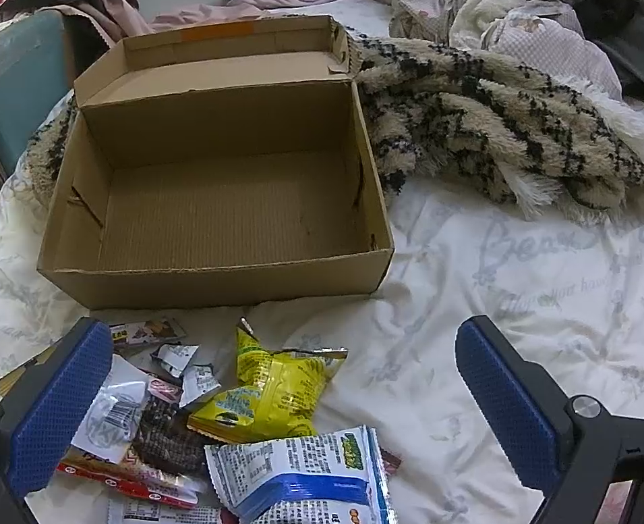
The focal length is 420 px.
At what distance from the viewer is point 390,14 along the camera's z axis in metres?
1.116

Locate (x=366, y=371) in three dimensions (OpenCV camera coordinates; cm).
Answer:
(3.5, 8.6, 31.8)

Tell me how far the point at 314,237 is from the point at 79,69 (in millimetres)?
895

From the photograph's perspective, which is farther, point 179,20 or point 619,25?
point 179,20

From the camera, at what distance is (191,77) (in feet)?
1.313

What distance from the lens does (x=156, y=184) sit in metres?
0.434

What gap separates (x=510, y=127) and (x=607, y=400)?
290 mm

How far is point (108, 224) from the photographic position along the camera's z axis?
0.410 meters

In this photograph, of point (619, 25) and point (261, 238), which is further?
point (619, 25)

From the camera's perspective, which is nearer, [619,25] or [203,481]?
[203,481]

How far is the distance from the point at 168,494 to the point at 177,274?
158 mm

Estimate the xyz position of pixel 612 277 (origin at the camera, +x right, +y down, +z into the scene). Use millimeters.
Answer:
(284, 26, 334)

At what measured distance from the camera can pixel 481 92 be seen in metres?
0.408

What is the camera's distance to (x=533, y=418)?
0.244 ft

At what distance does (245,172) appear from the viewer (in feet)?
1.457

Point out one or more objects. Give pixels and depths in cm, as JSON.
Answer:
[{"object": "furry black-and-beige blanket", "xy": [504, 130], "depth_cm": 39.2}, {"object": "white-and-blue bag", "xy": [308, 503], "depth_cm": 19.2}, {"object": "yellow bag", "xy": [272, 391], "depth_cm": 25.1}, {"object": "open cardboard box", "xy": [220, 280], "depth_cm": 30.7}]

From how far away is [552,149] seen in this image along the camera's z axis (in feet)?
1.244

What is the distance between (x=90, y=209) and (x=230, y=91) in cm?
18.8
